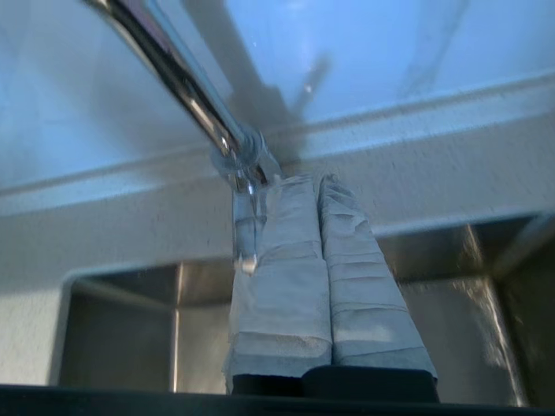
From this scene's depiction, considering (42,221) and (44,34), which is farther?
(42,221)

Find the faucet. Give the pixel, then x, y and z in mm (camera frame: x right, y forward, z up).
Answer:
(178, 75), at (-55, 205, 73)

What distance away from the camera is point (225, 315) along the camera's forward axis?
592 mm

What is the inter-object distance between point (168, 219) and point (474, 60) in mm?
332

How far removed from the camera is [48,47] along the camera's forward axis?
0.886 ft

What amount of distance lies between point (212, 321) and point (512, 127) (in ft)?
1.577

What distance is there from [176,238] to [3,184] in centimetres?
22.0

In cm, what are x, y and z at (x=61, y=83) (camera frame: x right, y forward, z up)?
(-17.5, 30.1, 10.1)

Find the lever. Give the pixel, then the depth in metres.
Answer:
[245, 230], 0.301 metres

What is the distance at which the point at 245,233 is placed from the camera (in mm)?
301

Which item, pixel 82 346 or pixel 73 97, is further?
pixel 82 346

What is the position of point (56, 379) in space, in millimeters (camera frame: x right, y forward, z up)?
(-237, 396, -184)

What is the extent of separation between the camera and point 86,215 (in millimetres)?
446

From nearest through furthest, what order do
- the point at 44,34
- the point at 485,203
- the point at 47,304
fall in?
1. the point at 44,34
2. the point at 485,203
3. the point at 47,304

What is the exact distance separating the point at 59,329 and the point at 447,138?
45.7 centimetres

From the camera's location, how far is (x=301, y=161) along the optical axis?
0.393 meters

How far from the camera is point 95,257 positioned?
42.4 cm

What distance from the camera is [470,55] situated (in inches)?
11.70

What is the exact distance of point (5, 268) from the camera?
452mm
